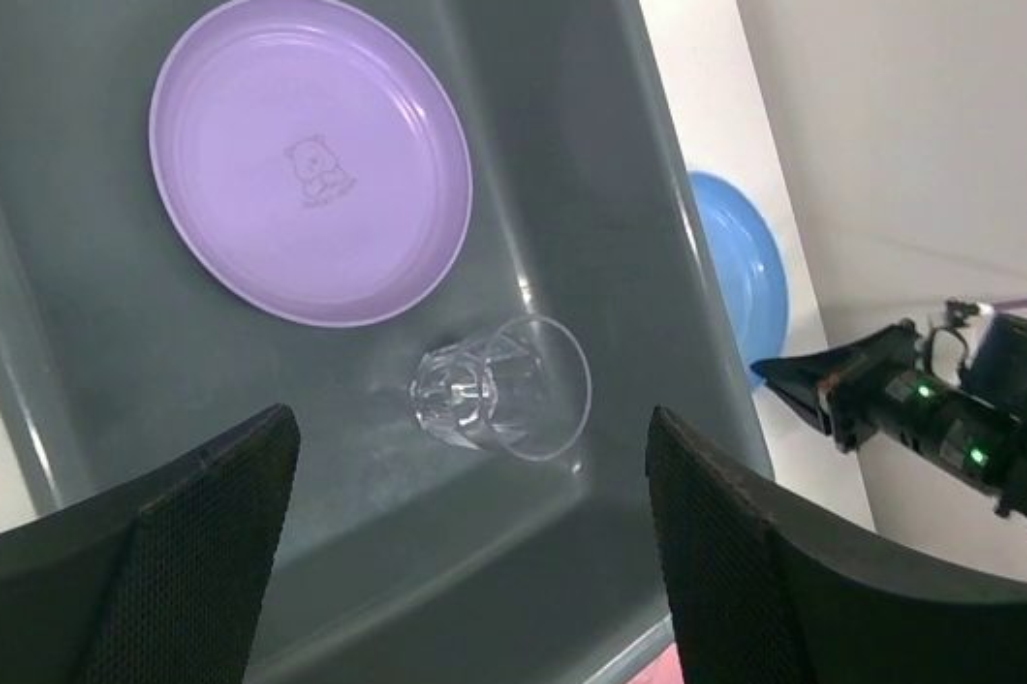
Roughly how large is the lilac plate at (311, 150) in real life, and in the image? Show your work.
Actual size ≈ 19.7 cm
Opposite edges: (185, 33), (435, 284)
Size in pixels = √((435 - 185)² + (284 - 33)²) = 354 px
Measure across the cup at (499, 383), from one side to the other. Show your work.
Actual size ≈ 9.6 cm
Opposite edges: (480, 334), (530, 460)
Size in pixels = √((530 - 480)² + (460 - 334)²) = 136 px
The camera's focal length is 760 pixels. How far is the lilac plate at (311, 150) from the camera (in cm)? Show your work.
Distance from the camera = focal length × actual size / size in pixels = 760 × 19.7 / 354 = 42.3 cm
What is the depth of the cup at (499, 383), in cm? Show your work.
Distance from the camera = focal length × actual size / size in pixels = 760 × 9.6 / 136 = 53.6 cm
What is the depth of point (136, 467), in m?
0.388
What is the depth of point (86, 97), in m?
0.392
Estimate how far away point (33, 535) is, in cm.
8.5
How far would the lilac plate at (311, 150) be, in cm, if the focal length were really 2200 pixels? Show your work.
Distance from the camera = focal length × actual size / size in pixels = 2200 × 19.7 / 354 = 122.4 cm
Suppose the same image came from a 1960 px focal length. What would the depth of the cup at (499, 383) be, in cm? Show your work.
Distance from the camera = focal length × actual size / size in pixels = 1960 × 9.6 / 136 = 138.4 cm
